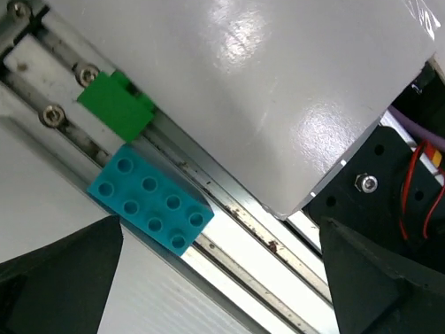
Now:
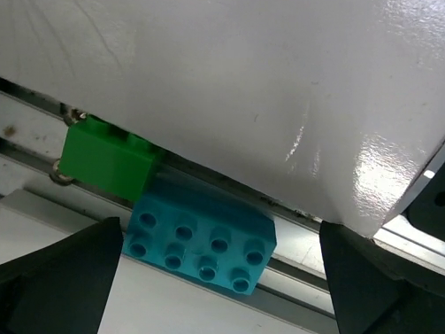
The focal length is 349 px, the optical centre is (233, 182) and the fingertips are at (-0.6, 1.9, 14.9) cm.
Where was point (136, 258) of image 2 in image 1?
[97, 198]
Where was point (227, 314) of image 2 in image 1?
[153, 272]
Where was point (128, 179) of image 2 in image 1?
[131, 124]
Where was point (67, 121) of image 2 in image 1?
[77, 78]
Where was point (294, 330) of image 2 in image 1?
[206, 300]
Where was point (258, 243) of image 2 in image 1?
[201, 209]
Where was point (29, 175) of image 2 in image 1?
[20, 109]
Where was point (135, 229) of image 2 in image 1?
[111, 170]
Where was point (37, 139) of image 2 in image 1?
[44, 82]
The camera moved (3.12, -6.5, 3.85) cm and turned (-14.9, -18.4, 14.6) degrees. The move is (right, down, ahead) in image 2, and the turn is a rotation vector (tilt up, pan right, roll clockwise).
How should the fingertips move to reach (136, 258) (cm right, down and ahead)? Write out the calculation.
Same point in image 1: (97, 198)
Lens distortion: small
With the camera's turn undone = (97, 198) rotated by (14.9, 18.4, -14.6) degrees = (210, 127)
Disparity in y = 127 − 258 = -131 px
Pixels from centre = 127 − 182 = -55 px
Depth = (focal length × move down − pixels from centre × move ahead) ÷ disparity = (349 × (-6.5) − (-55) × 3.85) ÷ (-131) = (-2268.5 − (-211.75)) ÷ (-131) = -2056.75 ÷ (-131) = 15.7 cm
Right of the camera = (x − centre x) × depth ÷ focal length = (136 − 233) × 15.7 ÷ 349 = -4.4 cm
Down from the camera = (y − centre y) × depth ÷ focal length = (258 − 182) × 15.7 ÷ 349 = 3.4 cm
Offset = (right, down, depth) − fingertips = (-4.4, 3.4, 15.7) − (-0.6, 1.9, 14.9) = (-3.8, 1.5, 0.8) cm
Between the fingers? maybe
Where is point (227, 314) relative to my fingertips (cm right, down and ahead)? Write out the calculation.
Same point in image 1: (153, 272)
Lens distortion: small
With the camera's turn undone = (153, 272) rotated by (14.9, 18.4, -14.6) degrees = (279, 181)
Disparity in y = 181 − 314 = -133 px
Pixels from centre = 181 − 182 = -1 px
Depth = (focal length × move down − pixels from centre × move ahead) ÷ disparity = (349 × (-6.5) − (-1) × 3.85) ÷ (-133) = (-2268.5 − (-3.85)) ÷ (-133) = -2264.65 ÷ (-133) = 17.0 cm
Right of the camera = (x − centre x) × depth ÷ focal length = (227 − 233) × 17.0 ÷ 349 = -0.3 cm
Down from the camera = (y − centre y) × depth ÷ focal length = (314 − 182) × 17.0 ÷ 349 = 6.4 cm
Offset = (right, down, depth) − fingertips = (-0.3, 6.4, 17.0) − (-0.6, 1.9, 14.9) = (0.3, 4.5, 2.1) cm
Between the fingers? no
